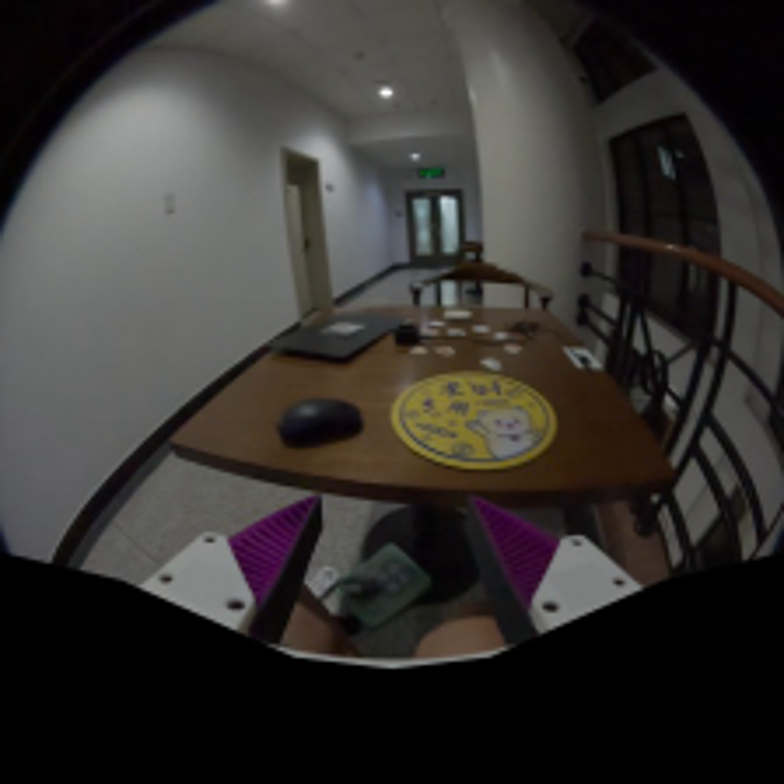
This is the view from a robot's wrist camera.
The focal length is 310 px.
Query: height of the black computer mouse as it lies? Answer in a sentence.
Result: As it sits, the black computer mouse is 3.7 centimetres tall.
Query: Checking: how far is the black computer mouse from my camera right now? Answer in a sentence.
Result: The camera sees the black computer mouse at a depth of 36.3 centimetres.
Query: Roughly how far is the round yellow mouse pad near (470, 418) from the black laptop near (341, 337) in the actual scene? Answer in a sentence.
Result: Measured point to point, the round yellow mouse pad near (470, 418) and the black laptop near (341, 337) are 38.7 centimetres apart.
